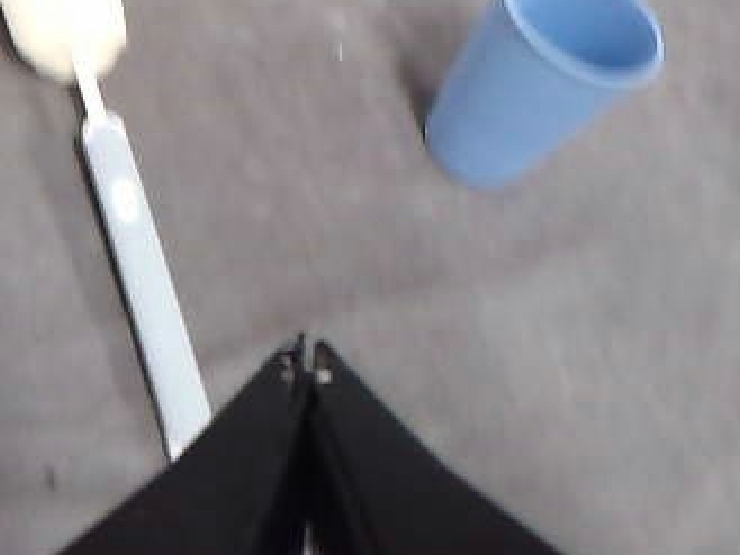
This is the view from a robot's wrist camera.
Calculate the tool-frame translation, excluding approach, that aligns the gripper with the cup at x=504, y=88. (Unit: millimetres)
90 millimetres right, 55 millimetres down
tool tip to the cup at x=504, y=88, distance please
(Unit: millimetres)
346 millimetres
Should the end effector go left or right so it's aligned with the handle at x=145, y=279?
Left
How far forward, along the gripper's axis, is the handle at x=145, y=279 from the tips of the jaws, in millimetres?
260 millimetres
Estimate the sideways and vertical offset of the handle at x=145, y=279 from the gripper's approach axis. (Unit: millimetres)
65 millimetres left, 116 millimetres down
